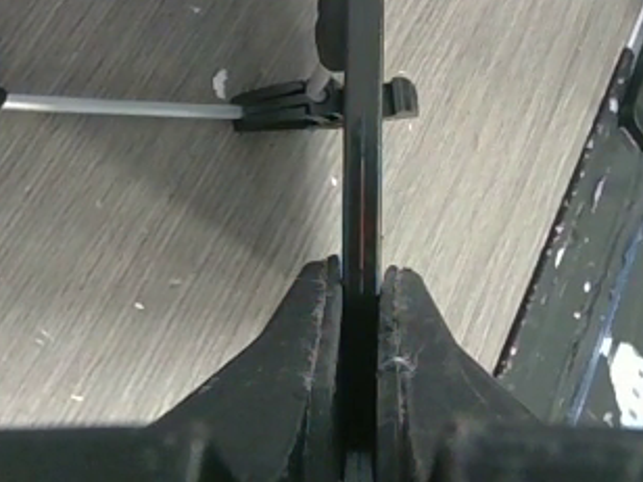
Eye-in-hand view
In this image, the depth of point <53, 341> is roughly twenty-nine centimetres.
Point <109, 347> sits thirty centimetres from the camera.
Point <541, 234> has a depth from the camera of forty-five centimetres.
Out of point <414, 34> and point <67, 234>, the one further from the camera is point <414, 34>.
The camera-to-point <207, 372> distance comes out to thirty-two centimetres.
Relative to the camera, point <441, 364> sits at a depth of ten centimetres.
